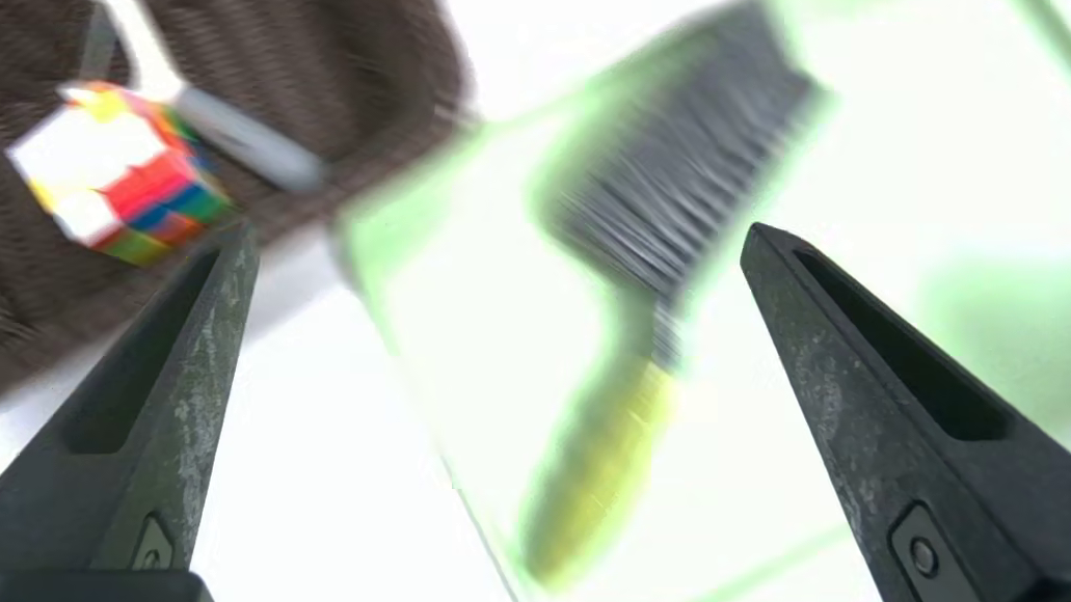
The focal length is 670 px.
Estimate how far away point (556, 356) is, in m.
0.34
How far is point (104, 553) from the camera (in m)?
0.07
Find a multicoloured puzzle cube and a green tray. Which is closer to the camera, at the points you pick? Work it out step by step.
Multicoloured puzzle cube: at (107, 162), depth: about 28.9 cm
Green tray: at (943, 180), depth: about 34.2 cm
Comparison: 28.9 < 34.2
Closer: multicoloured puzzle cube
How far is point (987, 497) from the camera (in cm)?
6.7
